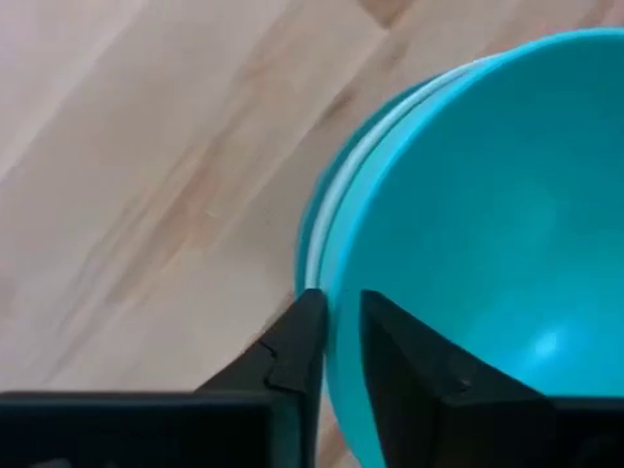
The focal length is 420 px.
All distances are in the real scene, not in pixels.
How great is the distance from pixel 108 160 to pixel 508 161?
0.545 ft

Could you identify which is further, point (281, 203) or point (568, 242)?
point (281, 203)

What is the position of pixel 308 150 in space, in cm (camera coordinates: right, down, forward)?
(-0.2, -4.1, 20.7)

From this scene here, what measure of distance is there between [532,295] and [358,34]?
14.4 centimetres

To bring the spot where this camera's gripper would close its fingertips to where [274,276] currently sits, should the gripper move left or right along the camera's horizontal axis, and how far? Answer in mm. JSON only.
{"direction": "left", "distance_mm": 28}

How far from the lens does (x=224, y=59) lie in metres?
0.192

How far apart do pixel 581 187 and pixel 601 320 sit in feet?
0.181

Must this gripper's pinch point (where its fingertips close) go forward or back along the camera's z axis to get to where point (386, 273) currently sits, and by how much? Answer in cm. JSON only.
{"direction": "forward", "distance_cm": 4.4}

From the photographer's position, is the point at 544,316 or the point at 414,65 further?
the point at 414,65

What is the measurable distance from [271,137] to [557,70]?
120 millimetres

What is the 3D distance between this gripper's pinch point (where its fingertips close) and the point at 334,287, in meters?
0.007

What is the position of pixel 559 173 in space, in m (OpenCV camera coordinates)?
(0.093, -0.023, 0.158)

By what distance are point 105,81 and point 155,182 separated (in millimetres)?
48

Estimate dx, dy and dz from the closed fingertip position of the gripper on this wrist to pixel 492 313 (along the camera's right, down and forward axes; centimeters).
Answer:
(6.5, 1.3, 6.4)

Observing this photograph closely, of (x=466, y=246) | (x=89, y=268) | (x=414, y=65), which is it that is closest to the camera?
(x=466, y=246)

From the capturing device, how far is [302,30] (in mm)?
198

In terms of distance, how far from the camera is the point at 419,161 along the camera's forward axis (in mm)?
145

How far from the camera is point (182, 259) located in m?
0.201

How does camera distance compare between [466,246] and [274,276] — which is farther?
[274,276]

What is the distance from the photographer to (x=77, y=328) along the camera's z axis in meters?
0.195

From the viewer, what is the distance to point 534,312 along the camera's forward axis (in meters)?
0.174

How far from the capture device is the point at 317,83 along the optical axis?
0.667 feet

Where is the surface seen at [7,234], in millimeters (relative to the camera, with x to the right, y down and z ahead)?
(-133, 0, 182)

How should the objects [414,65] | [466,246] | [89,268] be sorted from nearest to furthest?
1. [466,246]
2. [89,268]
3. [414,65]

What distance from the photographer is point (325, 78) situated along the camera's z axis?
0.204 m

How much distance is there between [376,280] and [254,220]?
7.9 cm

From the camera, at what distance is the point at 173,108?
19.0 cm
